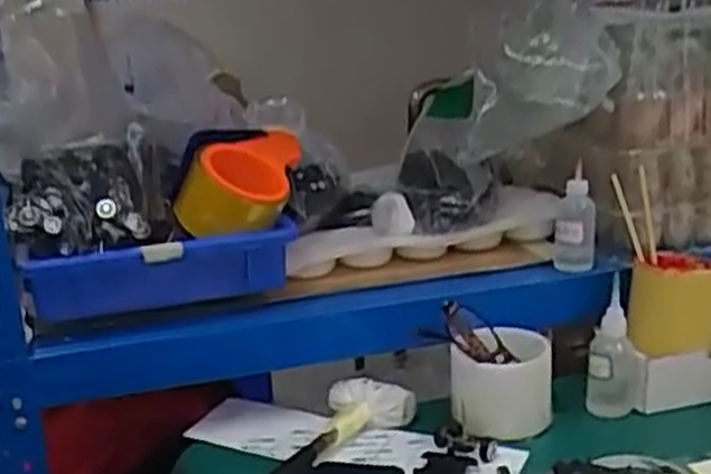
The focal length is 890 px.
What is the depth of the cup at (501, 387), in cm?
80.1
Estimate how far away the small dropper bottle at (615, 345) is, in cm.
81.0
